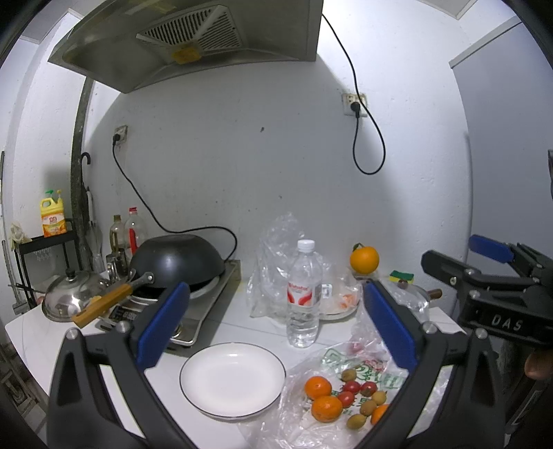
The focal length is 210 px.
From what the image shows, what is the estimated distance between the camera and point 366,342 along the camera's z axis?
0.320m

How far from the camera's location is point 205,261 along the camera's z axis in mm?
553

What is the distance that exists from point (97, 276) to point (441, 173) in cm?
137.9

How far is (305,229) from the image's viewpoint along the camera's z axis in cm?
72.3

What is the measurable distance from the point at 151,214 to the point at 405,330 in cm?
90.2

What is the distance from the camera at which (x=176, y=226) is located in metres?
0.765

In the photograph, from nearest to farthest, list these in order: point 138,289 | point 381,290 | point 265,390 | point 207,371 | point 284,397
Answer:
point 381,290 → point 284,397 → point 265,390 → point 207,371 → point 138,289

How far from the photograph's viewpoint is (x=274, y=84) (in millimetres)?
659

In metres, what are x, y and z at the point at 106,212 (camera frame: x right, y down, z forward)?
(-0.825, -0.049, 0.793)

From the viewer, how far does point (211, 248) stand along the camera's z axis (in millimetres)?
616

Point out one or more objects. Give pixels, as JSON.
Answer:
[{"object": "flattened plastic bag", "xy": [293, 423]}]

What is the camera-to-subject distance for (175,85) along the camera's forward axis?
2.251ft

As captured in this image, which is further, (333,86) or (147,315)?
(333,86)

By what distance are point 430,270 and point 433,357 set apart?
0.099 meters

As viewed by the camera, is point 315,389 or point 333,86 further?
point 333,86

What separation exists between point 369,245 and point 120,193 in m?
1.066

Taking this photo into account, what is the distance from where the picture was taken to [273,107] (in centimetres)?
67.3

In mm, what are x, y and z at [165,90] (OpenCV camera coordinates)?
(-476, -573, 692)
